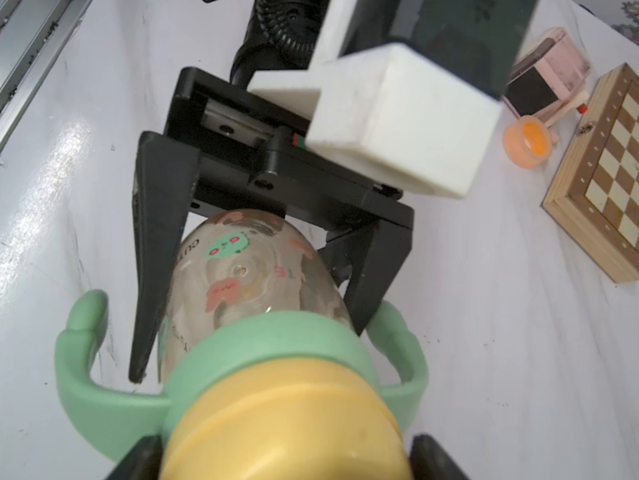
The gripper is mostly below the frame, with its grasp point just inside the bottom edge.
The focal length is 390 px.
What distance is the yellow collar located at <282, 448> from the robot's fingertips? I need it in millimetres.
27 millimetres

